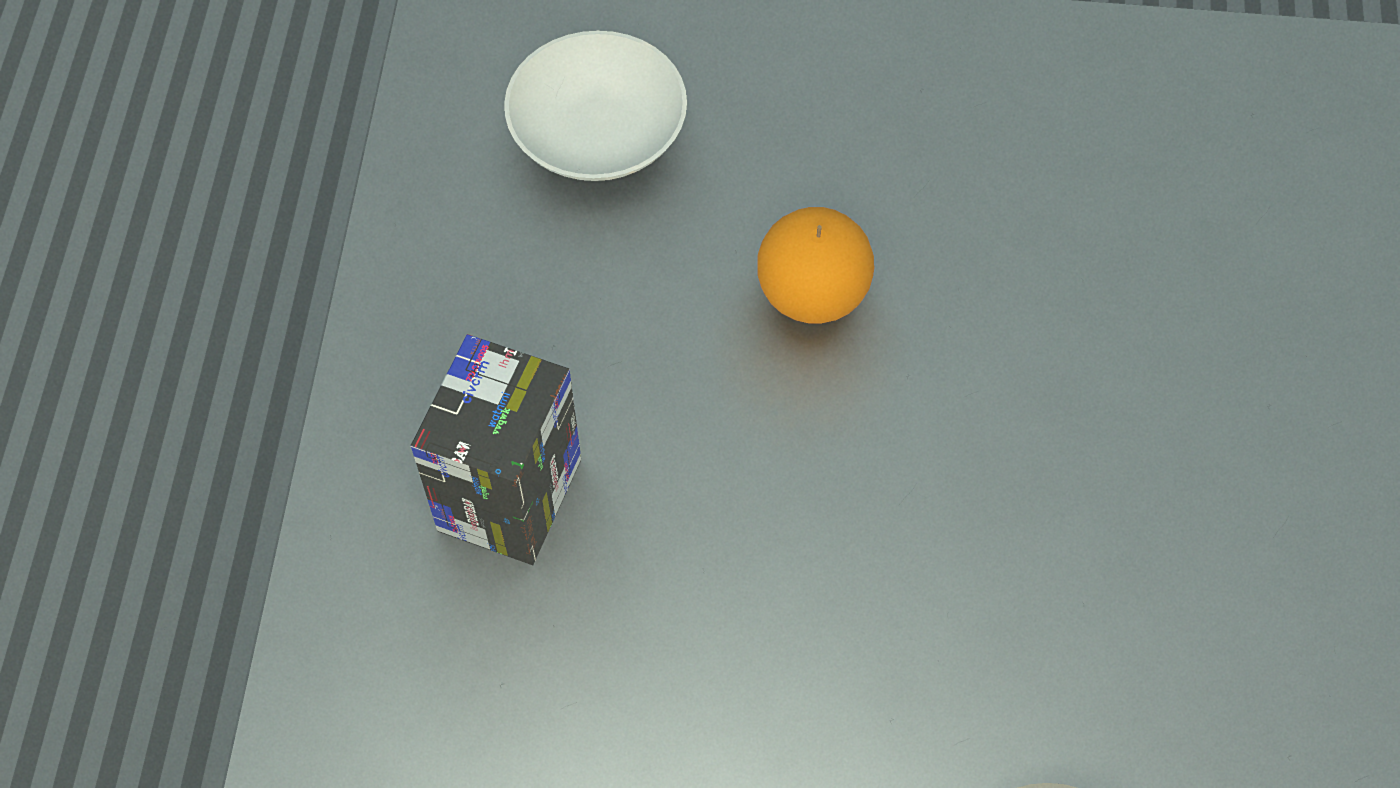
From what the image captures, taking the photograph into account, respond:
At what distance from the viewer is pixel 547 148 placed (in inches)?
48.95

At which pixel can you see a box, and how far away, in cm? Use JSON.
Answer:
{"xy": [498, 448], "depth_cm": 101.2}

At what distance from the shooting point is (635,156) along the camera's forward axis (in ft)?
4.075

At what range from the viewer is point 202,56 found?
2.095 m

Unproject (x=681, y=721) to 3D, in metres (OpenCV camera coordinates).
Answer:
(-0.011, 0.190, 1.062)

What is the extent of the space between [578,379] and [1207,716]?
433 millimetres

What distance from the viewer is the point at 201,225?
198.6 centimetres

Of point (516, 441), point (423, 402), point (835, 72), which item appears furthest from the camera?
point (835, 72)

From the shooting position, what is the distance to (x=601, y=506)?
1127 millimetres

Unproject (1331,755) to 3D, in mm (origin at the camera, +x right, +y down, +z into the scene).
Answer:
(362, 207, 1053)

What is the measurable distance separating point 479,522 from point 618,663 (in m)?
0.116

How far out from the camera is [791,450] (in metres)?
1.145

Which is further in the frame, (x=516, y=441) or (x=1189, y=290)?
(x=1189, y=290)

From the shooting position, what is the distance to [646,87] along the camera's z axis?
4.141 ft

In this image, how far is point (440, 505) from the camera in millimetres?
1077

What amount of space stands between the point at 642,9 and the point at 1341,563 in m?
0.605

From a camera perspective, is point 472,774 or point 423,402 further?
point 423,402

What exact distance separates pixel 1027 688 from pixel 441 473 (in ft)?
1.188
